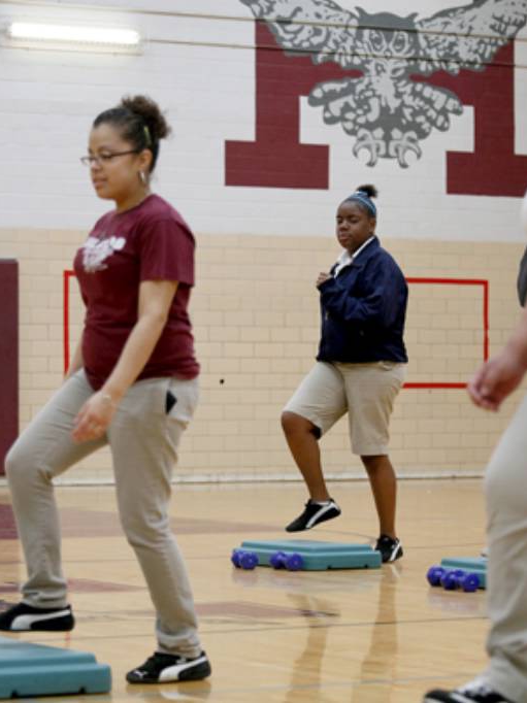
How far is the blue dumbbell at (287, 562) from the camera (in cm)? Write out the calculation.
Edge pixels: (269, 560), (304, 563)
Actual span ≈ 18.1 cm
Span in pixels = √((304 - 269)² + (563 - 560)²) = 35 px
Focal length ≈ 1580 px
Distance = focal length × actual span / span in pixels = 1580 × 18.1 / 35 = 817.1 cm
